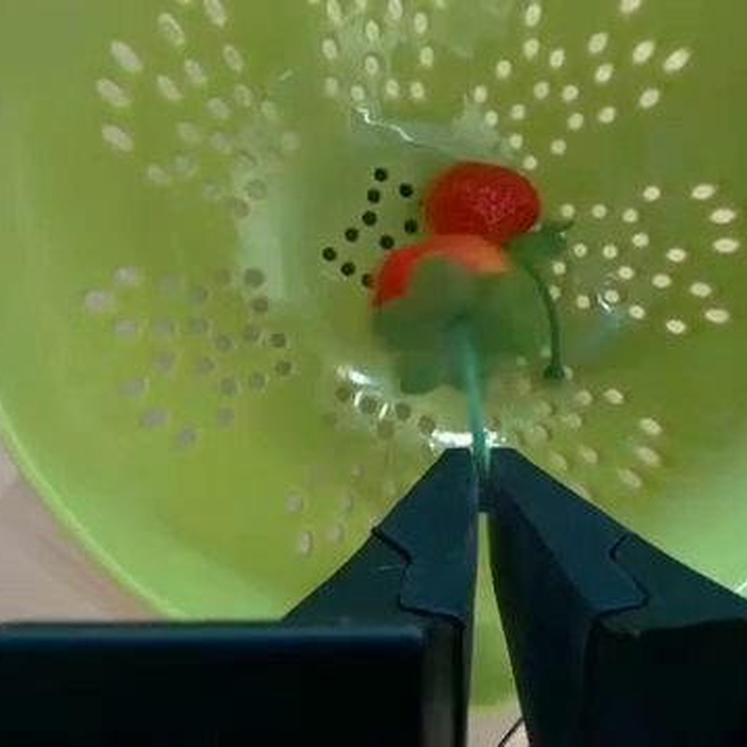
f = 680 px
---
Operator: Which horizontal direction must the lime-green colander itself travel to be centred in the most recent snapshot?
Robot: Right.
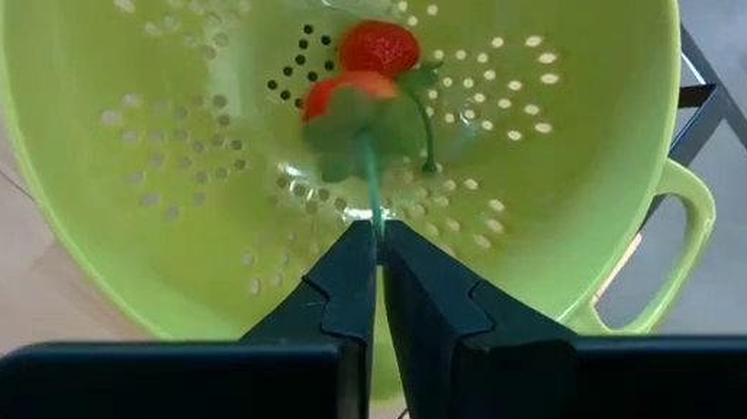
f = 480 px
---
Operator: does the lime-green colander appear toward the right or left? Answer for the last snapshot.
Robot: Left.
